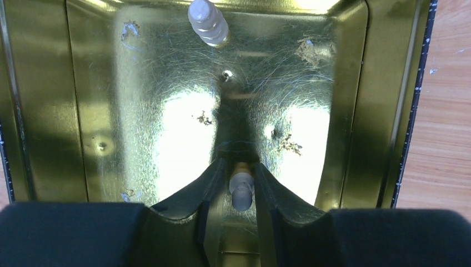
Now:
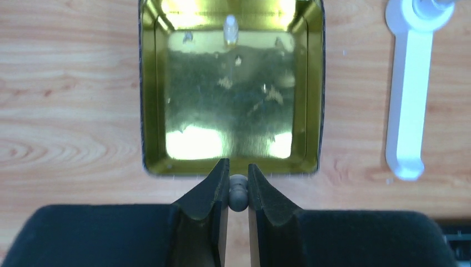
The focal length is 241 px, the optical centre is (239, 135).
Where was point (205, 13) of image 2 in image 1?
out of view
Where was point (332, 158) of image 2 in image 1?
hidden
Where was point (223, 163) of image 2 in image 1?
on the gripper
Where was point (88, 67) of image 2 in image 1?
out of view
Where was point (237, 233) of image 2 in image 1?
out of view
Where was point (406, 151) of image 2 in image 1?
out of view
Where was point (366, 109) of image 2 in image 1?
[451, 176]
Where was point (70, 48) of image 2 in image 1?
out of view
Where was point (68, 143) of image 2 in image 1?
out of view
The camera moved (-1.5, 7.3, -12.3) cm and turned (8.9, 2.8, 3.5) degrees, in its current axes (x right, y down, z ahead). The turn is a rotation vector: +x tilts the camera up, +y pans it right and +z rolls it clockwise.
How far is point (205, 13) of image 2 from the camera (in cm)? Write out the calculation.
Same point in image 1: out of view, so can't triangulate
Depth: about 25.9 cm
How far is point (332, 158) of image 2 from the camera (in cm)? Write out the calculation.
Same point in image 1: hidden, so can't triangulate
Depth: about 28.3 cm
